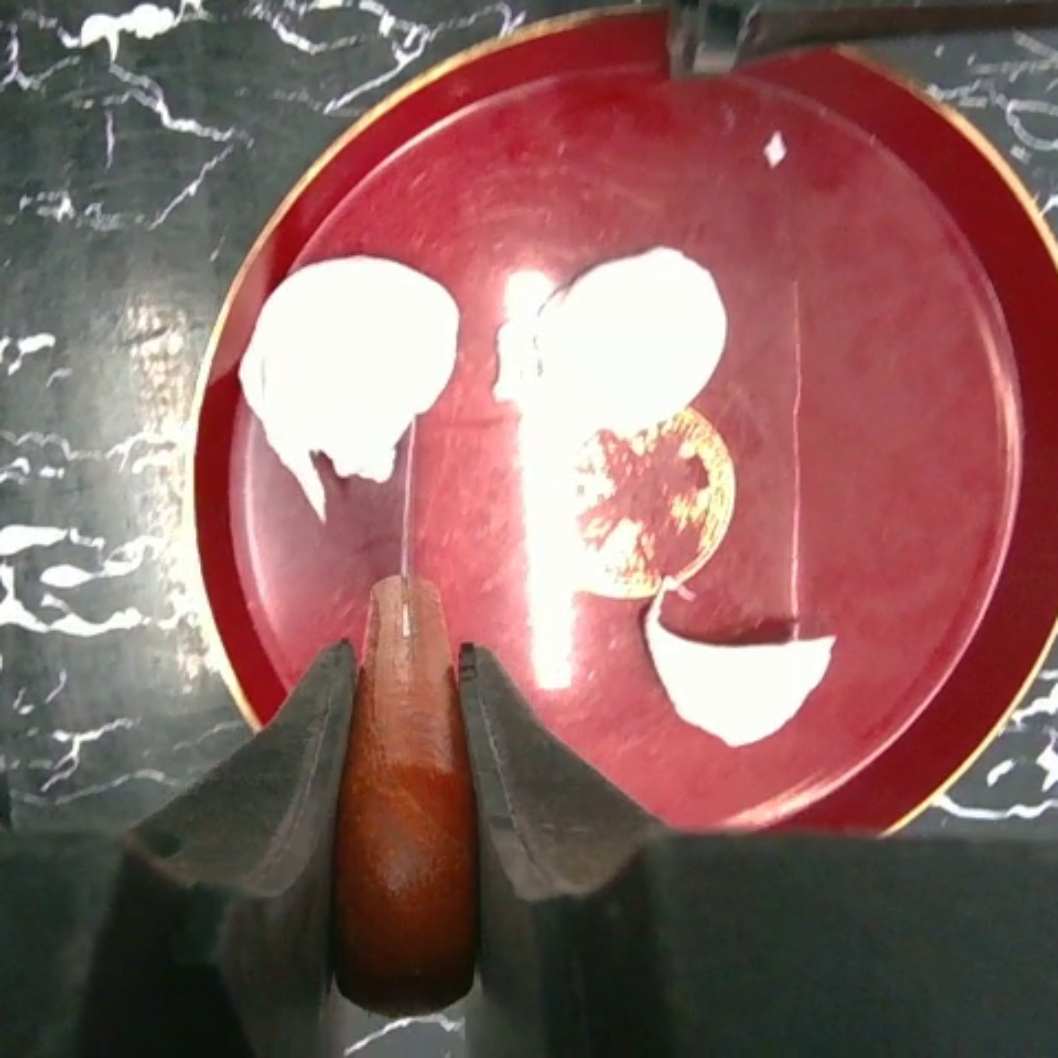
Tell me the distance from the viewpoint to the wooden-handled blade seen at (406, 805).
[A] 0.10 m
[B] 0.34 m
[C] 0.18 m
A
How far away from the viewer does the dough seen at (347, 353) sit?
[A] 0.32 m
[B] 0.13 m
[C] 0.50 m
[D] 0.20 m
A
Ignore everything else; how wide is the dough seen at (347, 353)?
[A] 0.04 m
[B] 0.06 m
B
